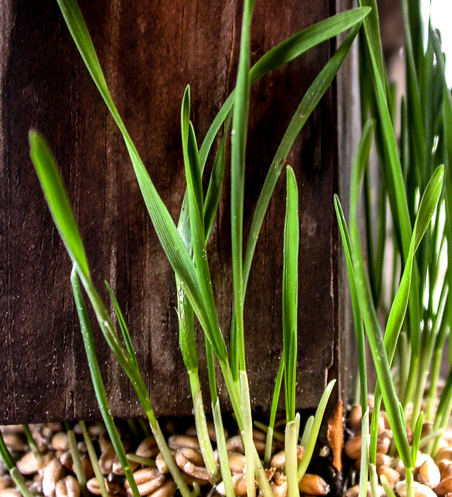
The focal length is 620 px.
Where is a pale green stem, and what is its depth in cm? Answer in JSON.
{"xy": [202, 425], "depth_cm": 9.5}
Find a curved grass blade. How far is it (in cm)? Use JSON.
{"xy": [282, 156], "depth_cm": 9.3}
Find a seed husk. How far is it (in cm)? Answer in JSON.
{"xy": [191, 463], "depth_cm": 9.8}
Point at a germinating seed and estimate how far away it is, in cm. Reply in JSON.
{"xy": [429, 473], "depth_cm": 9.9}
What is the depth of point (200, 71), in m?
0.104
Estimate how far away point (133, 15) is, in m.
0.103
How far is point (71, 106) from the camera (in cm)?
10.1
